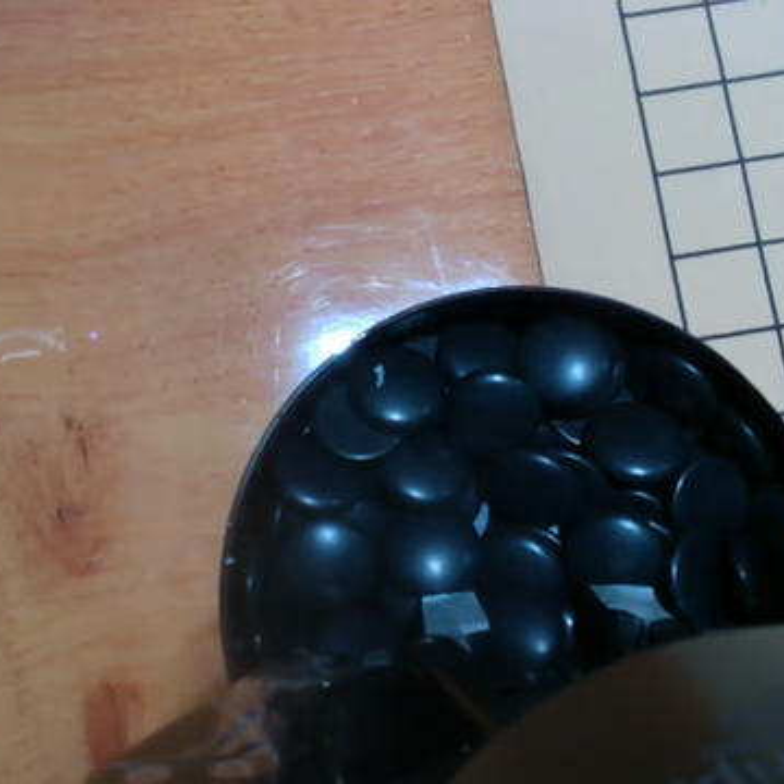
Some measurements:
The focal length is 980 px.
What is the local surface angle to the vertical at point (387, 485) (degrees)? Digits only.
80
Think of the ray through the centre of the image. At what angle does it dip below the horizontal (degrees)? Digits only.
82
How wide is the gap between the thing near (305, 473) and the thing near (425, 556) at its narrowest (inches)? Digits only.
0.4
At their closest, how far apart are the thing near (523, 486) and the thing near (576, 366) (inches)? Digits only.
0.4
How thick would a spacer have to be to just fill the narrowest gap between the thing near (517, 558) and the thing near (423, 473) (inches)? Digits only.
0.4
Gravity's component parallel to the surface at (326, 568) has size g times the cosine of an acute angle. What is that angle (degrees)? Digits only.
81
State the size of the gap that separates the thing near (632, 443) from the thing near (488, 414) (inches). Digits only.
0.4
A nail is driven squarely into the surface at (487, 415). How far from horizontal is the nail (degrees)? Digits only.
80
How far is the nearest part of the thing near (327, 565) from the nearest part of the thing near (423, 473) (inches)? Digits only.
0.4
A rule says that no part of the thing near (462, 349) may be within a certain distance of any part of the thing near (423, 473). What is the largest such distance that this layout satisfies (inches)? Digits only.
0.5
